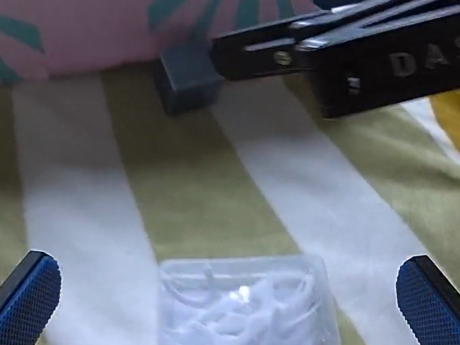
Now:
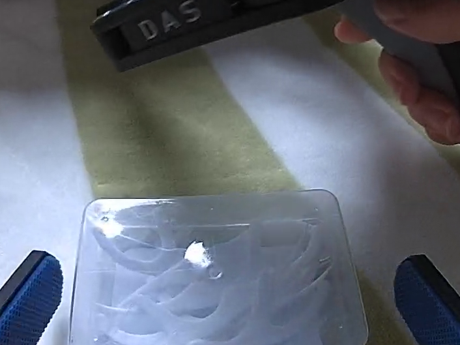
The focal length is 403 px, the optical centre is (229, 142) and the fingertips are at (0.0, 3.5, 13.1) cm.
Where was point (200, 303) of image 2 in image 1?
[235, 326]
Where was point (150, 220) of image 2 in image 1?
[199, 272]
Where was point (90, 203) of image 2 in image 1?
[156, 260]
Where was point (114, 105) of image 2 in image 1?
[162, 182]
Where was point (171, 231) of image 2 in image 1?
[214, 279]
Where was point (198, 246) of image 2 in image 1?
[233, 289]
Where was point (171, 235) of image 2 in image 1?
[215, 282]
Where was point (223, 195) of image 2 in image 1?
[248, 254]
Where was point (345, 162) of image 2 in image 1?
[332, 228]
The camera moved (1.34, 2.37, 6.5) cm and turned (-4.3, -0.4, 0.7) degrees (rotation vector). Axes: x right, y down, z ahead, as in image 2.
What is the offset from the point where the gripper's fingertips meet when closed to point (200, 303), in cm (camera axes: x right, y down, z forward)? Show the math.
Same point in image 1: (235, 326)
Lens distortion: large, but it has little effect on this depth
With the camera's turn undone = (235, 326) rotated by (4.3, 0.4, -0.7) degrees = (240, 291)
Disparity in x = 240 - 200 = 40 px
Pixels from centre = 240 - 229 = 11 px
Depth = (focal length * move right - pixels from centre * move ahead) / disparity = (403 * 1.34 - 11 * 6.5) / 40 = (540.02 - 71.5) / 40 = 468.52 / 40 = 11.7 cm
Right of the camera ~ -0.9 cm
Down from the camera ~ 5.0 cm
From the fingertips = (right, down, depth) - fingertips = (-0.9, 5.0, 11.7) - (0.0, 3.5, 13.1) = (-0.9, 1.5, -1.4) cm
Is that point where the fingertips would close? maybe
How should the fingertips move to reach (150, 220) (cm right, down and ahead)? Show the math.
Same point in image 1: (199, 272)
Lens distortion: small
With the camera's turn undone = (199, 272) rotated by (4.3, 0.4, -0.7) degrees = (204, 240)
Disparity in x = 204 - 150 = 54 px
Pixels from centre = 204 - 229 = -25 px
Depth = (focal length * move right - pixels from centre * move ahead) / disparity = (403 * 1.34 - (-25) * 6.5) / 54 = (540.02 - (-162.5)) / 54 = 702.52 / 54 = 13.0 cm
Right of the camera = (x - centre x) * depth / focal length = (150 - 229) * 13.0 / 403 = -2.5 cm
Down from the camera = (y - centre y) * depth / focal length = (220 - 142) * 13.0 / 403 = 2.5 cm
From the fingertips = (right, down, depth) - fingertips = (-2.5, 2.5, 13.0) - (0.0, 3.5, 13.1) = (-2.5, -1.0, -0.1) cm
Is that point where the fingertips would close? maybe
